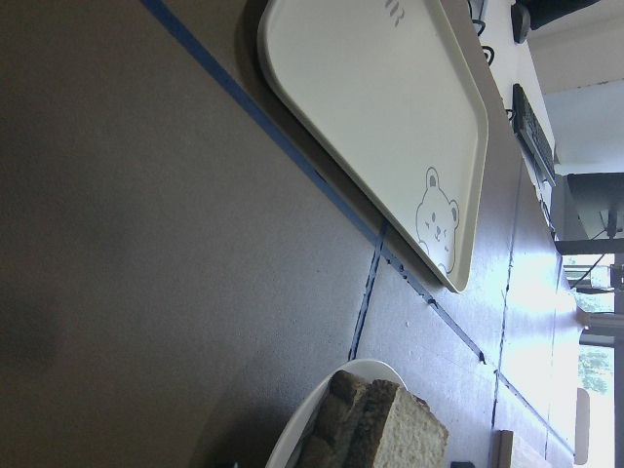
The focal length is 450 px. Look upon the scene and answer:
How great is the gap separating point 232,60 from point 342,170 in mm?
121

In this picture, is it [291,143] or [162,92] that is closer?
[162,92]

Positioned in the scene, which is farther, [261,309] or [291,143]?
[291,143]

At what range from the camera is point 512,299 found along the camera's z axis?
728mm

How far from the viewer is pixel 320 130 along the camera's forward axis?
295 millimetres

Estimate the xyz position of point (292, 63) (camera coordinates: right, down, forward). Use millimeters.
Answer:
(-13, -112, 294)

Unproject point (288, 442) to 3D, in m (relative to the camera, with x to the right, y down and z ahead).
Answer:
(-0.012, 0.105, 0.233)

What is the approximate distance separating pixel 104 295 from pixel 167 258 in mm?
34

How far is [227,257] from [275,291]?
44 millimetres

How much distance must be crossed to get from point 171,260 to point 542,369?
0.903m

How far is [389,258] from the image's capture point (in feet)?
1.302

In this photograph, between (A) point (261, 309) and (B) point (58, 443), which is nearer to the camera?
(B) point (58, 443)

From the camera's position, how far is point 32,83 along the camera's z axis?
6.77 inches

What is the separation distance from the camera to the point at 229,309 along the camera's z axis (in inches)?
9.73

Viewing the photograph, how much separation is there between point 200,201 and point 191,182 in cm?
1.0

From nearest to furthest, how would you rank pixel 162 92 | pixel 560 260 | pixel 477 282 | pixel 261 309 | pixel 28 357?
pixel 28 357, pixel 162 92, pixel 261 309, pixel 477 282, pixel 560 260

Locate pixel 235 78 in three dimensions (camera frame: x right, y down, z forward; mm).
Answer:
(-44, -90, 257)

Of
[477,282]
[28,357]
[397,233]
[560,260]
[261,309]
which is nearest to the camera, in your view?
[28,357]

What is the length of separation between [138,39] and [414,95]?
0.304 meters

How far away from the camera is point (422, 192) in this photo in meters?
0.456

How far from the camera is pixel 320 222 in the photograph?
0.316 m

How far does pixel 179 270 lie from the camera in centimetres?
22.3

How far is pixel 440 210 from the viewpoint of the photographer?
492mm
